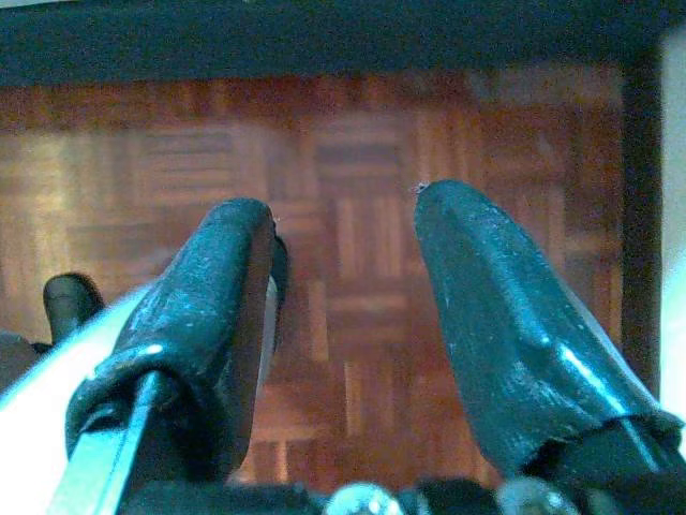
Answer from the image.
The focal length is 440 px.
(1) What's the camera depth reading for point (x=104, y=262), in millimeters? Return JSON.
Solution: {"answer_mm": 656}
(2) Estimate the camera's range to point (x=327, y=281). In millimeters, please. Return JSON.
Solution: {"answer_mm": 675}
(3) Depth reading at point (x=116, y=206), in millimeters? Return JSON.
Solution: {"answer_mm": 651}
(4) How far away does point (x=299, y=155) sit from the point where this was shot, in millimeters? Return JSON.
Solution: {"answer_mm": 653}
